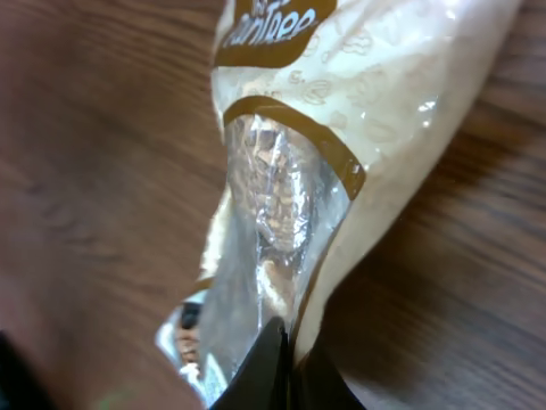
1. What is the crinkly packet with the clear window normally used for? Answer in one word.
Packaging
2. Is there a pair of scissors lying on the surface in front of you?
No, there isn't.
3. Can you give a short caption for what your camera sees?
Shiny snack packet on a wooden surface
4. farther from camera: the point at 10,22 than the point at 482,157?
yes
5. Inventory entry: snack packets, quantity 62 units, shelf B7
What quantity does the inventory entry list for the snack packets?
The entry lists 62 units.
